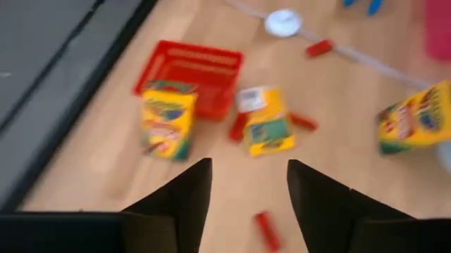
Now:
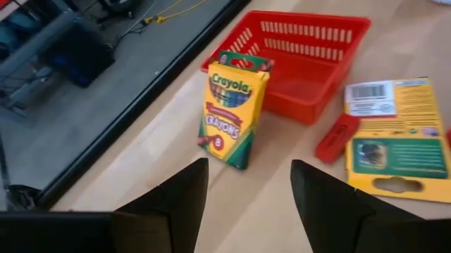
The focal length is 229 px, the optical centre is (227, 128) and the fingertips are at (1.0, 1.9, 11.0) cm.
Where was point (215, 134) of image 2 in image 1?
[159, 142]
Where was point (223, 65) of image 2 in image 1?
[157, 91]
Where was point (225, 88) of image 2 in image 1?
[162, 109]
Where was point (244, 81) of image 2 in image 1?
[177, 102]
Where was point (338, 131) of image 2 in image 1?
[238, 123]
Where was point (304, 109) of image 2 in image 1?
[218, 115]
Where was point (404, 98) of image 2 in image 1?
[268, 97]
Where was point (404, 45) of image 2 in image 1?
[260, 62]
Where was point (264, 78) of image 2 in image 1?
[193, 98]
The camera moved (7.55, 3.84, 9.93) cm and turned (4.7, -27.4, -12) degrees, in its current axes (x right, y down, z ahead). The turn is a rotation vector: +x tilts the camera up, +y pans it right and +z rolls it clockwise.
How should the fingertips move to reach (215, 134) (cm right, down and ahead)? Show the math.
In image 1: (159, 142)
Lens distortion: small
With the camera's turn undone = (159, 142) rotated by (-4.7, 27.4, 12) degrees = (267, 158)
Disparity in x = 267 - 215 = 52 px
Pixels from centre = 267 - 227 = 40 px
Depth = (focal length * move right - pixels from centre * move ahead) / disparity = (229 * 7.55 - 40 * 9.93) / 52 = (1728.95 - 397.2) / 52 = 1331.75 / 52 = 25.6 cm
Right of the camera = (x - centre x) * depth / focal length = (215 - 227) * 25.6 / 229 = -1.3 cm
Down from the camera = (y - centre y) * depth / focal length = (134 - 128) * 25.6 / 229 = 0.7 cm
Offset = (right, down, depth) - fingertips = (-1.3, 0.7, 25.6) - (1.0, 1.9, 11.0) = (-2.3, -1.2, 14.6) cm
If I closed now, would that point be between the fingertips? no
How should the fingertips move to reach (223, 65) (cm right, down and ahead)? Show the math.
In image 1: (157, 91)
Lens distortion: small
With the camera's turn undone = (157, 91) rotated by (-4.7, 27.4, 12) degrees = (275, 109)
Disparity in x = 275 - 223 = 52 px
Pixels from centre = 275 - 227 = 48 px
Depth = (focal length * move right - pixels from centre * move ahead) / disparity = (229 * 7.55 - 48 * 9.93) / 52 = (1728.95 - 476.64) / 52 = 1252.31 / 52 = 24.1 cm
Right of the camera = (x - centre x) * depth / focal length = (223 - 227) * 24.1 / 229 = -0.4 cm
Down from the camera = (y - centre y) * depth / focal length = (65 - 128) * 24.1 / 229 = -6.6 cm
Offset = (right, down, depth) - fingertips = (-0.4, -6.6, 24.1) - (1.0, 1.9, 11.0) = (-1.4, -8.5, 13.1) cm
If I closed now, would that point be between the fingertips? no
